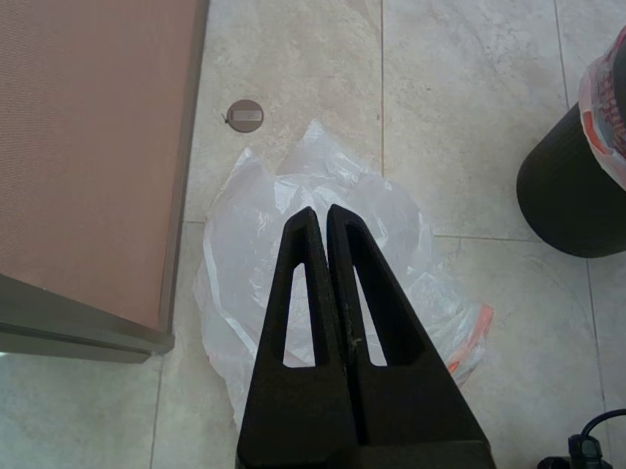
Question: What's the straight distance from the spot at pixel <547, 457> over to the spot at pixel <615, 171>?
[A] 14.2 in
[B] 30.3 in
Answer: [A]

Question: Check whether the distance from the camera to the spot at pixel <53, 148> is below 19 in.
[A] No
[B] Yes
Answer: [B]

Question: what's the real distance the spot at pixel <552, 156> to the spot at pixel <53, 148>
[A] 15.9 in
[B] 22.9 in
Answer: [B]

